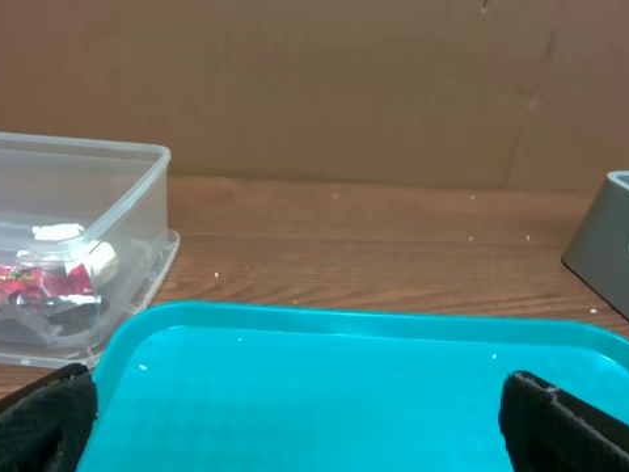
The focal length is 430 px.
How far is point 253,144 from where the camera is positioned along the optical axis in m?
0.592

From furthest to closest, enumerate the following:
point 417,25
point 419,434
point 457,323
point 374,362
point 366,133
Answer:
point 366,133 > point 417,25 > point 457,323 > point 374,362 > point 419,434

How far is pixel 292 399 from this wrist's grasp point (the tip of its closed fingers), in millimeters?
206

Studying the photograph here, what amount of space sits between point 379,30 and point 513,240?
30.2 centimetres

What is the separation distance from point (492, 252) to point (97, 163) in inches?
16.70

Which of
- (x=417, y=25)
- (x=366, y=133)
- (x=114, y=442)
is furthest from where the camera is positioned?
(x=366, y=133)

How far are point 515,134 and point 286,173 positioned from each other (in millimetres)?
327

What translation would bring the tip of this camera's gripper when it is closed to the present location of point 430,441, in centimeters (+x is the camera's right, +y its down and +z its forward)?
(7.7, 9.5, 17.3)

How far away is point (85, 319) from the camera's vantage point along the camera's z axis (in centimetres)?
29.4

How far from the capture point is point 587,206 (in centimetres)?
61.5

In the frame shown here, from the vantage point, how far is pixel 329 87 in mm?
559

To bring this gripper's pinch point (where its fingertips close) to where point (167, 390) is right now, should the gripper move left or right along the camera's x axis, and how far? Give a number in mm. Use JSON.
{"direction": "left", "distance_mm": 95}

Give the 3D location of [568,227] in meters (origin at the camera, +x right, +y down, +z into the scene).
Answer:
(0.324, -0.011, 0.553)

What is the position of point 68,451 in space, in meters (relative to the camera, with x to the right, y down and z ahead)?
(-0.050, 0.044, 0.083)

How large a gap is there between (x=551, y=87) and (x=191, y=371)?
57.1 centimetres

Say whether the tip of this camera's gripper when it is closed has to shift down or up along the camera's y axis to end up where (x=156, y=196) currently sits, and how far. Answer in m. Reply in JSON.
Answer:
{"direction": "up", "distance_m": 0.068}

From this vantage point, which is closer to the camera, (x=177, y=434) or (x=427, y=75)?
(x=177, y=434)

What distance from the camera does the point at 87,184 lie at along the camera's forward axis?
0.411 meters

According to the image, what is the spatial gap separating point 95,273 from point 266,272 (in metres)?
0.169

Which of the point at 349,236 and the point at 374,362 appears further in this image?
the point at 349,236

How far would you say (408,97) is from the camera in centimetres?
57.1

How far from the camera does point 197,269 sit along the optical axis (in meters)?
0.412

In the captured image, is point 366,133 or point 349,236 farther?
point 366,133

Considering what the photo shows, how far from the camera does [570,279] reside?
44.7 cm

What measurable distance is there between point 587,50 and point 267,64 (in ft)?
1.351

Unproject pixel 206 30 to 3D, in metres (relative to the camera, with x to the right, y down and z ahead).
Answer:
(-0.133, -0.252, 0.517)

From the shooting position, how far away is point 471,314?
0.386 meters
